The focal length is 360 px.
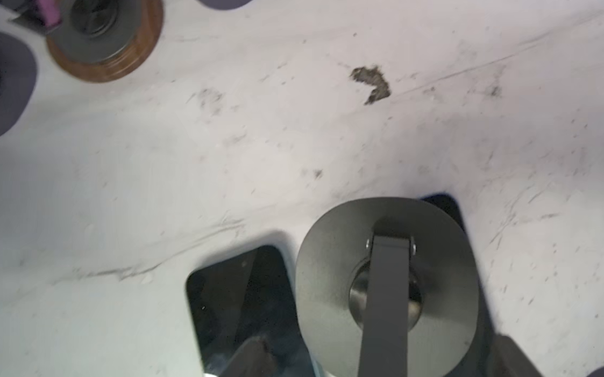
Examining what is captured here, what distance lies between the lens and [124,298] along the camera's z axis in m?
0.291

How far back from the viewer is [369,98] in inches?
10.02

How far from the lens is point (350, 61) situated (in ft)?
0.852

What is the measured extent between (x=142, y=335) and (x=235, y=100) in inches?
6.44

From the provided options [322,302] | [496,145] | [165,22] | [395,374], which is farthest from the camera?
[165,22]

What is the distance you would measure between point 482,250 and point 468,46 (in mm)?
136

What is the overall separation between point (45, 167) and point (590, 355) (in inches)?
15.72

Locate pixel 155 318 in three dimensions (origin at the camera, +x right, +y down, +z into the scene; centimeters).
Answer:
(-9.5, 8.1, 28.4)

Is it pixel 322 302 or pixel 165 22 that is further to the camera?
pixel 165 22

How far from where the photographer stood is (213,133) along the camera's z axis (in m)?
0.283

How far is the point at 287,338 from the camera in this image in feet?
0.822

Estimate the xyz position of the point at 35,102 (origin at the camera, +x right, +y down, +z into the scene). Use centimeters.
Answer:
(-20.0, -6.5, 32.4)

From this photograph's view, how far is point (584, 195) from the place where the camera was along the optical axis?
0.212 m

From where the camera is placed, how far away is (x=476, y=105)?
0.234m

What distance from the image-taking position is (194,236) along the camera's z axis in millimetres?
281

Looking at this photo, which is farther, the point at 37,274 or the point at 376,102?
the point at 37,274

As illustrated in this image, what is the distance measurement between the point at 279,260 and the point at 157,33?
0.623ft
